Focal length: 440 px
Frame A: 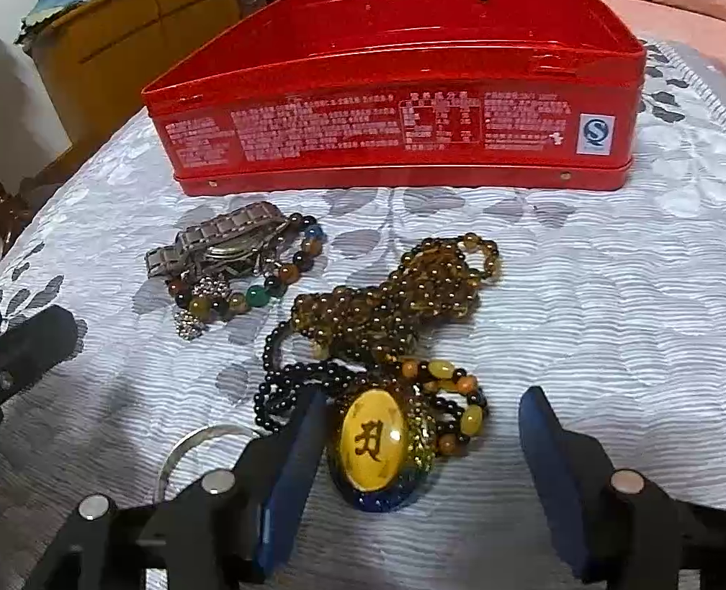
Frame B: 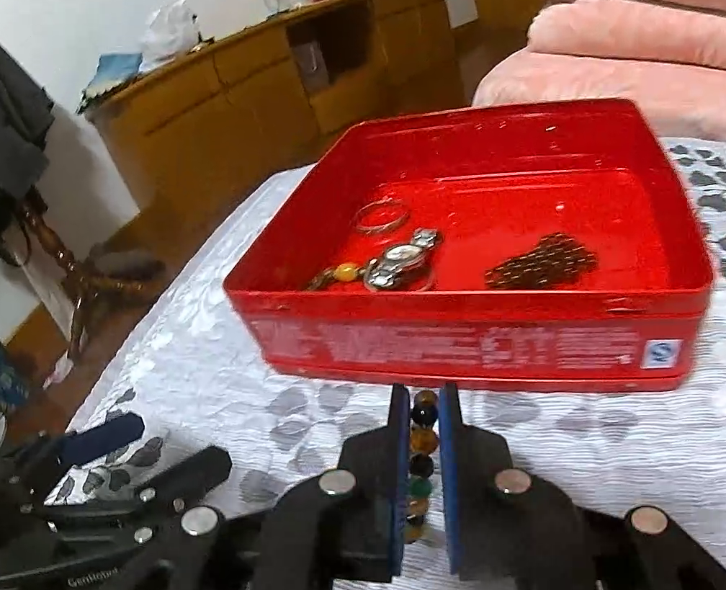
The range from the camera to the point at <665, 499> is 13.8 cm.
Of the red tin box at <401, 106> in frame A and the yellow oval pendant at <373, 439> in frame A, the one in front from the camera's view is the yellow oval pendant.
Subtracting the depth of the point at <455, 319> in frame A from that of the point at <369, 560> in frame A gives -4.6 cm.
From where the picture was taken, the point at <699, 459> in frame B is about 14.2 cm away.
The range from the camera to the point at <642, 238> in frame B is 25.5 cm.
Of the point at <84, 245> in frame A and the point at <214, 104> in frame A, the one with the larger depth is the point at <84, 245> in frame A.
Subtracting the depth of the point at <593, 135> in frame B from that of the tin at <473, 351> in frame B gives -11.2 cm.
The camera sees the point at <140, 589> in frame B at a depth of 5.4 cm.
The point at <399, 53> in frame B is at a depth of 215.6 cm.
